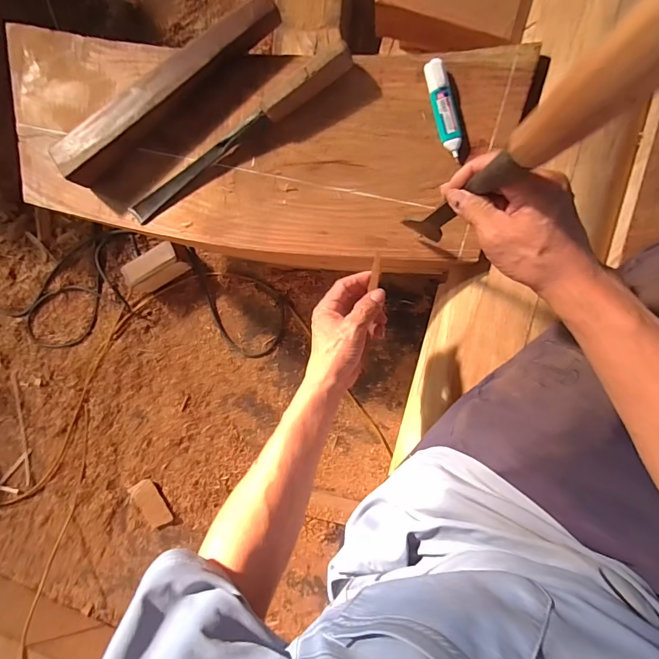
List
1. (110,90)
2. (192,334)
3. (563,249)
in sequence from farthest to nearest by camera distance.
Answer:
1. (192,334)
2. (110,90)
3. (563,249)

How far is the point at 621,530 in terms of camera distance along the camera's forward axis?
13.45 inches

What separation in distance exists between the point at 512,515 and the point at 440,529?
0.06 m

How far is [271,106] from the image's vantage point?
1.611 feet

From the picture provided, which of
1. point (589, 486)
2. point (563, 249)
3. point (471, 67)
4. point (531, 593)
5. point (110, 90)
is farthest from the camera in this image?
point (110, 90)

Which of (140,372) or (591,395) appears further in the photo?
(140,372)

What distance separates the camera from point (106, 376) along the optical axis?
940 mm

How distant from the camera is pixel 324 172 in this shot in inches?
20.38

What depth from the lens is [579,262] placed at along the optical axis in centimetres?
28.8

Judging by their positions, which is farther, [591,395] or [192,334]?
[192,334]

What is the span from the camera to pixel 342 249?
522 mm

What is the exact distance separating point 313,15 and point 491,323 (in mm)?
647

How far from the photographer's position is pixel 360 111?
50.8 cm

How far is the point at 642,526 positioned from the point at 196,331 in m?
0.83

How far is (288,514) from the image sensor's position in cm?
38.1

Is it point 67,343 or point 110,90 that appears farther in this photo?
point 67,343

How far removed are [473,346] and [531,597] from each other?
312 mm

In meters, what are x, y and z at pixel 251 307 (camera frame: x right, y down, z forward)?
(-0.178, -0.050, 0.898)

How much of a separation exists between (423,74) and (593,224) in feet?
0.91

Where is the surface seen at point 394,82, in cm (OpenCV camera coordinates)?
(8.2, -31.2, 49.9)

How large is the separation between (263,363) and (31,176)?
0.53 meters

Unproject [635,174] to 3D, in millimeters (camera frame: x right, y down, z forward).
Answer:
(374, -189, 482)

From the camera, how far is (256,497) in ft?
1.22
